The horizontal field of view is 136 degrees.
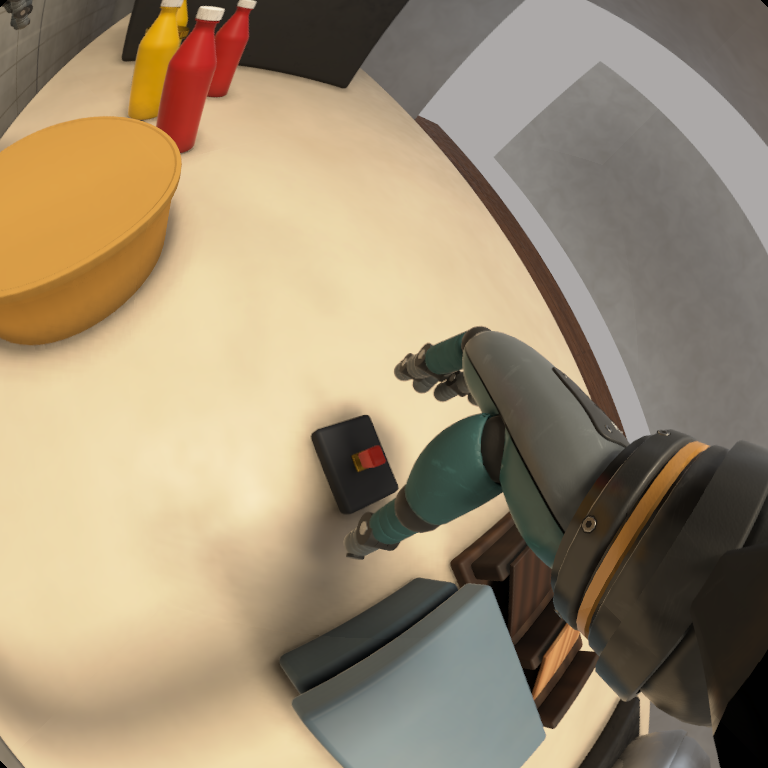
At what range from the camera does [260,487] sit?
9.69 inches

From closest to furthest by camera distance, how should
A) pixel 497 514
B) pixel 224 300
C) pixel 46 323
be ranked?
1. pixel 46 323
2. pixel 224 300
3. pixel 497 514

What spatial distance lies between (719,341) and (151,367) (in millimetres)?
5980

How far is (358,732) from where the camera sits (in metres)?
0.114

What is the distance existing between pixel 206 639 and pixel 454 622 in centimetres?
19.0

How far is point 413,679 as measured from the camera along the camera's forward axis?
0.147 meters

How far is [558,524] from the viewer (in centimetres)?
6.4

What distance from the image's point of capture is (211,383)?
0.837ft

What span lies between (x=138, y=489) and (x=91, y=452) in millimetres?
51

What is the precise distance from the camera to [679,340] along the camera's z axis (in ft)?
11.627

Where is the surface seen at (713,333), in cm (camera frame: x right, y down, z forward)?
(499.1, -76.5, 304.3)

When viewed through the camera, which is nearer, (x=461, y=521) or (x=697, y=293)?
(x=461, y=521)

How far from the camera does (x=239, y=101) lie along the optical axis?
432 mm

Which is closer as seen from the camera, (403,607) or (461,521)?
(403,607)

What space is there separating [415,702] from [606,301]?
5.900 m

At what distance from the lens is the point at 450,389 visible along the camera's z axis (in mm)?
219

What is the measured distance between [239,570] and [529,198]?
6671 mm

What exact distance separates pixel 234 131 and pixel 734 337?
5.984 meters

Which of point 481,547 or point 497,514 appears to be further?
point 497,514

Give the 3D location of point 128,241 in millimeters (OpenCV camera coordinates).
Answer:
(-189, -105, 171)

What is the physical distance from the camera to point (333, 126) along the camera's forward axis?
55.0 cm

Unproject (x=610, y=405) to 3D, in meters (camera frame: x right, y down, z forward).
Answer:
(2.738, 0.260, 3.253)

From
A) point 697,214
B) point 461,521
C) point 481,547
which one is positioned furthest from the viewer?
point 697,214
